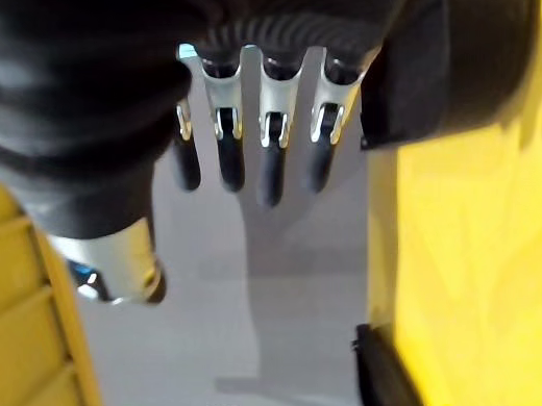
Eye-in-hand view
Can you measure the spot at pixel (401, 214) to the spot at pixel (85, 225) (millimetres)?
About 392 millimetres
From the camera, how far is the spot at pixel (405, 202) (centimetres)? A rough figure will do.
About 39 centimetres
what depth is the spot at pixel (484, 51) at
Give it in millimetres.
About 202 millimetres
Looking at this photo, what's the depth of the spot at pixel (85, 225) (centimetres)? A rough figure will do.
About 7 centimetres
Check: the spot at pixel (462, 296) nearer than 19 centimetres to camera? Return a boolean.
False
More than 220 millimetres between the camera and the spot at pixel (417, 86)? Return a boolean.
True
